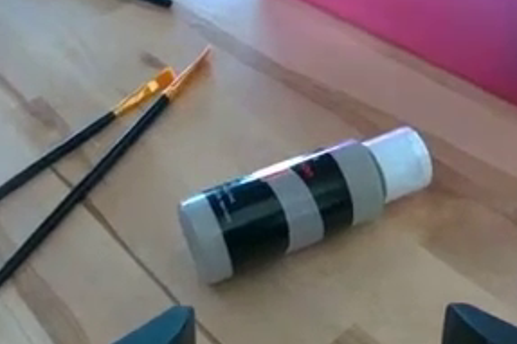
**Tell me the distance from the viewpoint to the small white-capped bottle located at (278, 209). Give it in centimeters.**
~21.7 cm

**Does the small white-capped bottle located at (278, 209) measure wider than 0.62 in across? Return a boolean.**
true

